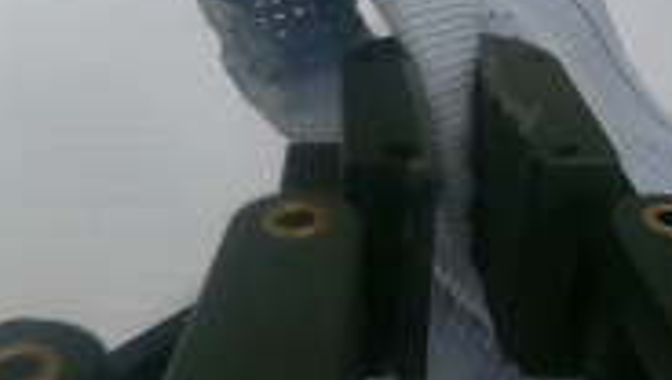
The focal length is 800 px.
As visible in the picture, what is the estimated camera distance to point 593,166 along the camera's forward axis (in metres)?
0.083

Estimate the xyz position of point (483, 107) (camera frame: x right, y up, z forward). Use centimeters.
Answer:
(1.9, 1.1, 10.2)

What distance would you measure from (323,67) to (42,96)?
9.0cm

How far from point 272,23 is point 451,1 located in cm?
3.9

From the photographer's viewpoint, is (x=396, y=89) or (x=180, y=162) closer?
(x=396, y=89)

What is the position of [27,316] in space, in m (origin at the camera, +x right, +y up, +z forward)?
(-0.065, -0.027, 0.173)

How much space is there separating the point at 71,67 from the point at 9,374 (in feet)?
0.503

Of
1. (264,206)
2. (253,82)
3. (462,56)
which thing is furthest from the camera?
(253,82)

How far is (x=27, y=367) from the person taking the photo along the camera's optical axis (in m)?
0.067

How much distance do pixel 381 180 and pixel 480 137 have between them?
0.072 ft

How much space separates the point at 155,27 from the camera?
8.51 inches

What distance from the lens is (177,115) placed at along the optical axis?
0.204m

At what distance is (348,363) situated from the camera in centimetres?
6.4

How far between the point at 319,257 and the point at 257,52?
78mm

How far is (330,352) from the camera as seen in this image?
6.4 centimetres

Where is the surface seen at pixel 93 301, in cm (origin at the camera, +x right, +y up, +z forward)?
(-5.3, -2.4, 17.7)

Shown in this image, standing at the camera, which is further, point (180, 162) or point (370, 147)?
point (180, 162)

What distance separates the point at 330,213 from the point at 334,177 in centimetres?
1.5

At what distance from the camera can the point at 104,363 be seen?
0.225 ft

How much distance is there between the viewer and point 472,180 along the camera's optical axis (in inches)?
4.14

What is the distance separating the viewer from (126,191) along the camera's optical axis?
0.629ft

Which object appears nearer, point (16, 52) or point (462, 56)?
point (462, 56)

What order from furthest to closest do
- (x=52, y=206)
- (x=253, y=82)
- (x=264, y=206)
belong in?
1. (x=52, y=206)
2. (x=253, y=82)
3. (x=264, y=206)
